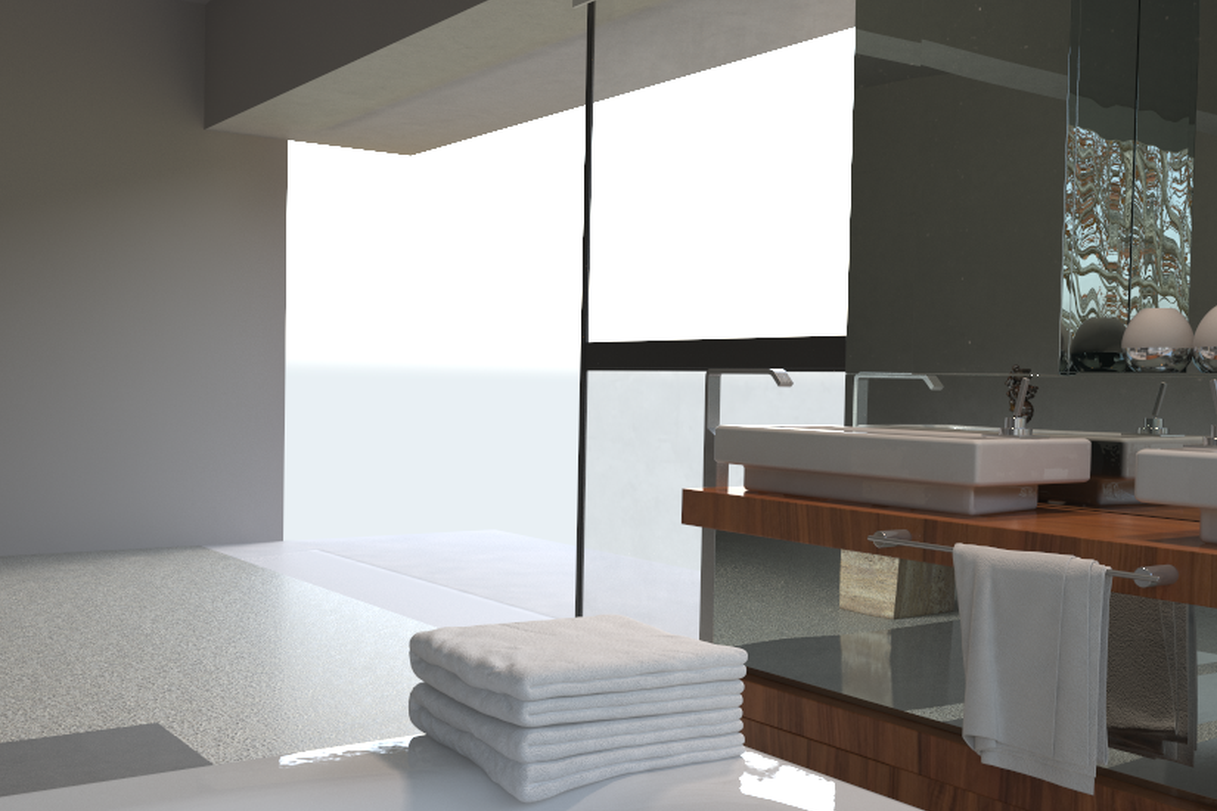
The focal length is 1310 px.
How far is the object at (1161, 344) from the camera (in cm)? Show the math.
Edges: (1122, 339), (1192, 339)
True span ≈ 14.3 cm
Apparent span = 1192 - 1122 = 70 px
Depth = focal length × true span / apparent span = 1310 × 14.3 / 70 = 267.6 cm
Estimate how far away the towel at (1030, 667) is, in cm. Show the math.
Edges: (1033, 551), (1029, 775)
True span ≈ 36.9 cm
Apparent span = √((1033 - 1029)² + (775 - 551)²) = 224 px
Depth = focal length × true span / apparent span = 1310 × 36.9 / 224 = 215.8 cm
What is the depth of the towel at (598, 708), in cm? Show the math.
Edges: (410, 719), (743, 691)
True span ≈ 40.9 cm
Apparent span = √((743 - 410)² + (719 - 691)²) = 334 px
Depth = focal length × true span / apparent span = 1310 × 40.9 / 334 = 160.4 cm
